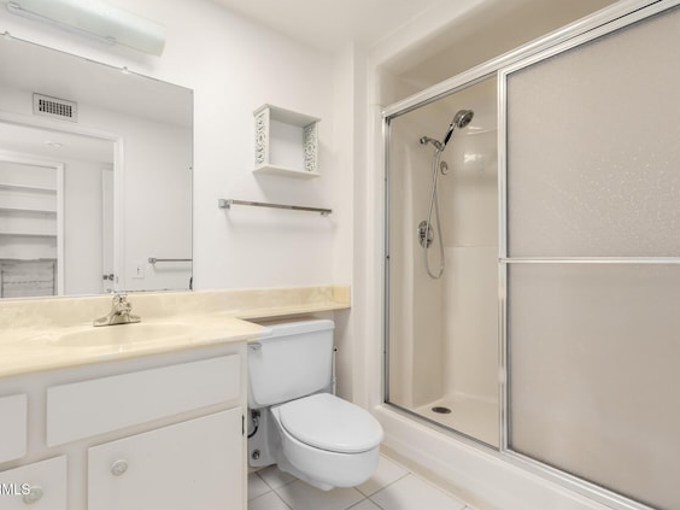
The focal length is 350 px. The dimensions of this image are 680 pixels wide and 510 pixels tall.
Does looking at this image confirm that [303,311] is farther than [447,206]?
No

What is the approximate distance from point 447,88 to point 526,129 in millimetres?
475

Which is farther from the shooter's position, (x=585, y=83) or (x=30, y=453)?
(x=585, y=83)

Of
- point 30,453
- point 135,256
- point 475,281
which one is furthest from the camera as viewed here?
point 475,281

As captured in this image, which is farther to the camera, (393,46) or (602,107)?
(393,46)

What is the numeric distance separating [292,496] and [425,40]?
229cm

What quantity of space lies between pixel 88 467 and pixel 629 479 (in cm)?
167

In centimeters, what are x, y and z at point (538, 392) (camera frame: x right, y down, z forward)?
(79, 55, 143)

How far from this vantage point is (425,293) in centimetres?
238

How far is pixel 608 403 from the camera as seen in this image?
50.4 inches

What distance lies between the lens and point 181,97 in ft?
5.27

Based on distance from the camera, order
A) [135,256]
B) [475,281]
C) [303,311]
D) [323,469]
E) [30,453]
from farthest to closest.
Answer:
[475,281]
[303,311]
[135,256]
[323,469]
[30,453]

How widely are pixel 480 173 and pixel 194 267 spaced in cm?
196

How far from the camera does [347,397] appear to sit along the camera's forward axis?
6.82 ft

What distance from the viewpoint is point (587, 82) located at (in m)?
1.30

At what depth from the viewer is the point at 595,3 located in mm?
1742

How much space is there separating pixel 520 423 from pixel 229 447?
1154 mm

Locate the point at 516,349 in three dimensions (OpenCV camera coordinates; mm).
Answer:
(734, 392, 1485)

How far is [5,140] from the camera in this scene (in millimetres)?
1246

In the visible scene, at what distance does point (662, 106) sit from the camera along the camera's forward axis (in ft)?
3.79

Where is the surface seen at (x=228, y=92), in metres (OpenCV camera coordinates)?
(-0.56, -0.81, 1.74)

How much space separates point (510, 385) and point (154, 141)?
188 centimetres

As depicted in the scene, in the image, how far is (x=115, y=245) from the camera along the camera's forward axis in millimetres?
1452
